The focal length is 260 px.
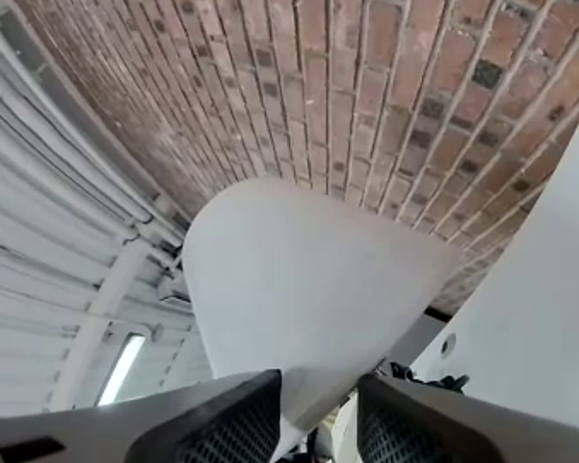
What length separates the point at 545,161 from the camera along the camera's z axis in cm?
33.4

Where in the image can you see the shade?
(299, 274)

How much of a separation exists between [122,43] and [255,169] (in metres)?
0.62

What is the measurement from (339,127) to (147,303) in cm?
316.6

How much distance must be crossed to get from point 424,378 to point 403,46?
26.03 inches

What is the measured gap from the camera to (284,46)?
453 mm

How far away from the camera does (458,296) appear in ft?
3.34

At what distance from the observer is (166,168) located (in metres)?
1.47

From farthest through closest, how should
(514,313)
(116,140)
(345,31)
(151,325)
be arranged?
1. (151,325)
2. (116,140)
3. (345,31)
4. (514,313)

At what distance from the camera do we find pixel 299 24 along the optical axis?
1.299 ft

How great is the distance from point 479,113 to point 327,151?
0.38m

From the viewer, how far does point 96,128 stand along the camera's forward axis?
134.4 cm

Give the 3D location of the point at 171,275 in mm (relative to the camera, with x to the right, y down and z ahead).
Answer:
(-1380, 503, 2876)

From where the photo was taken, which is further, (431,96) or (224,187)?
(224,187)

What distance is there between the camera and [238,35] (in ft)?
1.55

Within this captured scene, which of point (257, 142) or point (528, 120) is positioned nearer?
point (528, 120)

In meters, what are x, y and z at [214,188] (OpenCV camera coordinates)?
(-0.407, -0.232, 1.379)

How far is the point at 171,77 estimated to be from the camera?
2.293 feet
